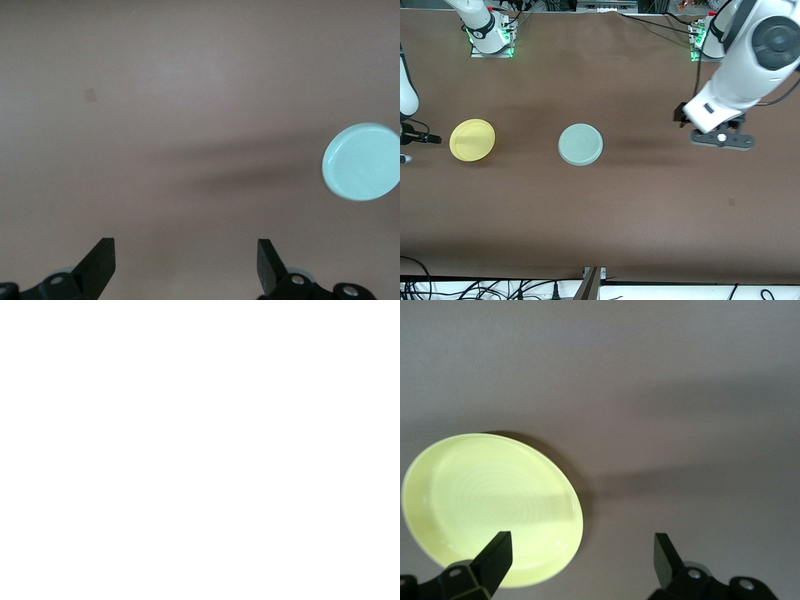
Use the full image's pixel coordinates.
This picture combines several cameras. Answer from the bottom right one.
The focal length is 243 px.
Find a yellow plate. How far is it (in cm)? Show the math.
Pixel: (490, 506)
Edges: (404, 478), (581, 539)
Size in the image = √((581 - 404)² + (539 - 478)²) = 187 px
Actual size ≈ 18.7 cm
Distance from the camera = focal length × actual size / size in the image = 243 × 18.7 / 187 = 24.3 cm
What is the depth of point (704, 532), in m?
0.268
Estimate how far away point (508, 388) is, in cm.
22.2
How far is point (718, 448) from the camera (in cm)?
23.5
